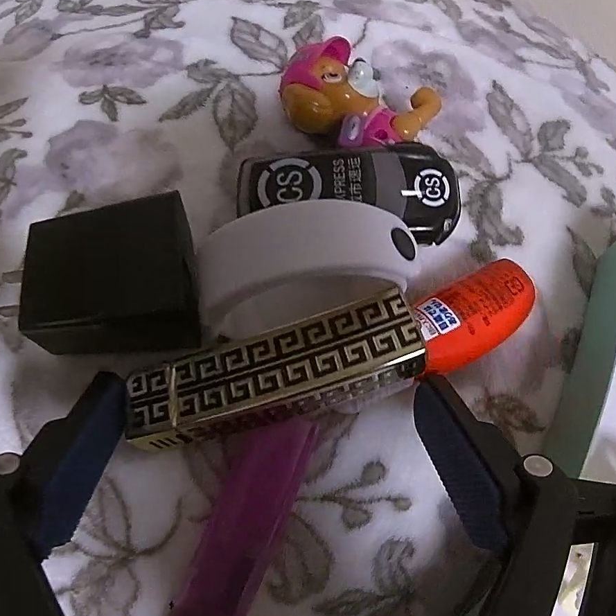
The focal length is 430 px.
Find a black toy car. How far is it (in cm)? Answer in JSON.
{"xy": [350, 188], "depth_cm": 11.8}
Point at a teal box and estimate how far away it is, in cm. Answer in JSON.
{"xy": [599, 320], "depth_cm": 12.2}
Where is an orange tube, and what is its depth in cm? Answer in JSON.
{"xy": [481, 313], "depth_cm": 11.8}
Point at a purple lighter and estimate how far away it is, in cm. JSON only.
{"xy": [246, 528], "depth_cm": 9.8}
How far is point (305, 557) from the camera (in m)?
0.101
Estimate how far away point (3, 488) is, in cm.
6.1
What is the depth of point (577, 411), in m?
0.103
